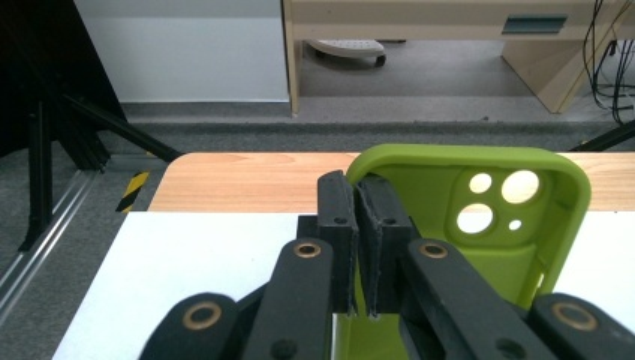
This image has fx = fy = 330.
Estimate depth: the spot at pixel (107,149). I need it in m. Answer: Approximately 1.28 m.
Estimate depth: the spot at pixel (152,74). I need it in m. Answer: Approximately 1.30 m.
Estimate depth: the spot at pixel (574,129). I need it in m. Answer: Approximately 1.39 m.
